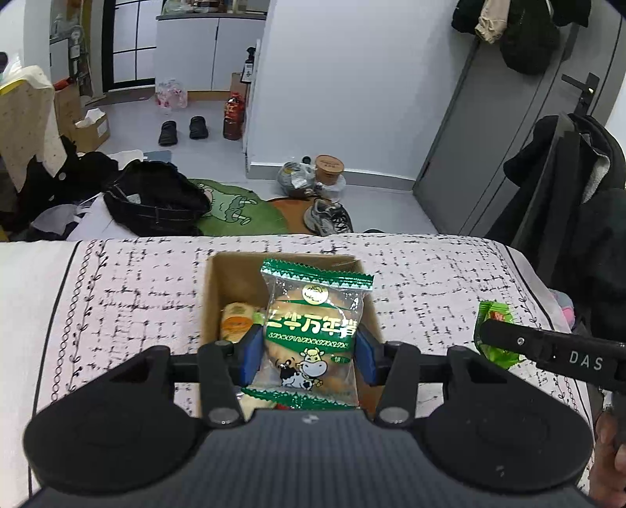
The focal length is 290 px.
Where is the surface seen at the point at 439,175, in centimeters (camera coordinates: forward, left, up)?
(136.5, -68.4, 44.4)

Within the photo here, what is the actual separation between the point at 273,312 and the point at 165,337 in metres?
0.227

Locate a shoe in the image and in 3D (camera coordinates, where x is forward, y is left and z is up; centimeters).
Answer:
(327, 214), at (107.8, -6.9, 17.2)

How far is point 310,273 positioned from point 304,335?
3.4cm

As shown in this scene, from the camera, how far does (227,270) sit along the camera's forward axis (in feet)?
0.968

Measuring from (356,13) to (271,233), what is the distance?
3.249 ft

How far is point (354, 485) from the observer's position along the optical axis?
3.9 cm

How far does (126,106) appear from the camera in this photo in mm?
1831

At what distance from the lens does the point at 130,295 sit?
326 mm

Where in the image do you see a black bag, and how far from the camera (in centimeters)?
[155,199], 86.7 centimeters

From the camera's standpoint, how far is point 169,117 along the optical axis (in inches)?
67.76

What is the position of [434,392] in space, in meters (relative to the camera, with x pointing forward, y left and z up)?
(0.310, -0.155, -0.163)

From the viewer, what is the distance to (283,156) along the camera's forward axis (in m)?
1.338

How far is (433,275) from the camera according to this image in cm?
44.0

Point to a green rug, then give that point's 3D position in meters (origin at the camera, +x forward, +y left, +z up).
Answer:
(235, 208), at (1.181, 0.307, 0.217)

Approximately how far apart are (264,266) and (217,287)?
0.152 m

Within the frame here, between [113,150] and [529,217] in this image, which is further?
[113,150]

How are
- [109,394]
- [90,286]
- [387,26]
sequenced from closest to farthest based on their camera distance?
[109,394]
[90,286]
[387,26]

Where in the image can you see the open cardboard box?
(213,297)

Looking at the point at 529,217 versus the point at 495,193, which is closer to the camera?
the point at 529,217

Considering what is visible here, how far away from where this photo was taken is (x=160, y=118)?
1705mm
